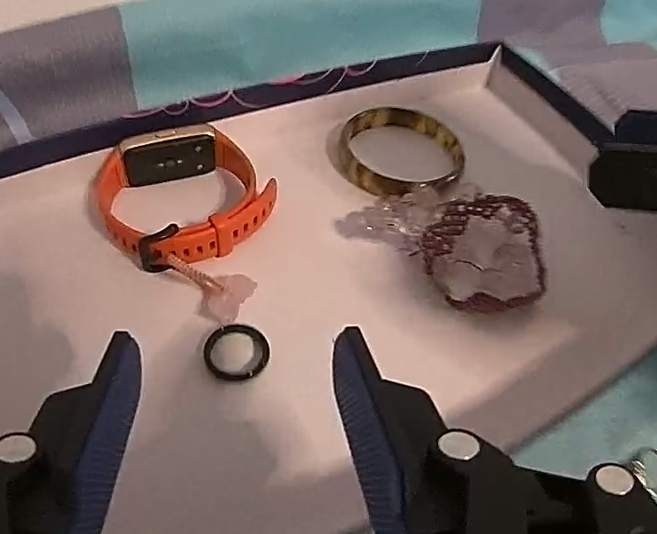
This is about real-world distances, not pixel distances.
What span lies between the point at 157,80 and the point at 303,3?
0.326 ft

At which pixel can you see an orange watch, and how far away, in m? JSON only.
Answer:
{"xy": [182, 202], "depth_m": 0.225}

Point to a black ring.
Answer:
(239, 350)

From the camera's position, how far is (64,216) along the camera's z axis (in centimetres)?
21.3

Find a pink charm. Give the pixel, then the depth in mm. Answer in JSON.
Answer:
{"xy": [226, 295], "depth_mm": 191}

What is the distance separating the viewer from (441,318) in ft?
0.67

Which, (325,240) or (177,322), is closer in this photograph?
(177,322)

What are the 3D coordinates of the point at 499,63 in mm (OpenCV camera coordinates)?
(105, -117, 296)

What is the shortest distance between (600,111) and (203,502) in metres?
0.31

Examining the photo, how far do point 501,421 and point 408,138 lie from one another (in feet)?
0.49

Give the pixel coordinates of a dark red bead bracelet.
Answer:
(491, 255)

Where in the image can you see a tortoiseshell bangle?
(403, 163)

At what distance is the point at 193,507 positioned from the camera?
0.491 feet

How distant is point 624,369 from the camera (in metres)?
0.20

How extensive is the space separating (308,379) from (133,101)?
0.659ft

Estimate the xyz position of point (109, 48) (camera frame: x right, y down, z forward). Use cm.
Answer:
(-11.6, -11.8, 26.0)

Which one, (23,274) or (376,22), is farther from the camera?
(376,22)

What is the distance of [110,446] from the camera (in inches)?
3.54

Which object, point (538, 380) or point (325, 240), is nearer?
point (538, 380)

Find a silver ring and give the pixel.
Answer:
(650, 468)

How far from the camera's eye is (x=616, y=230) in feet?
0.80

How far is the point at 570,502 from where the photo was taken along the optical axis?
0.08 metres

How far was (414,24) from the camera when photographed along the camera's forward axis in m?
0.34
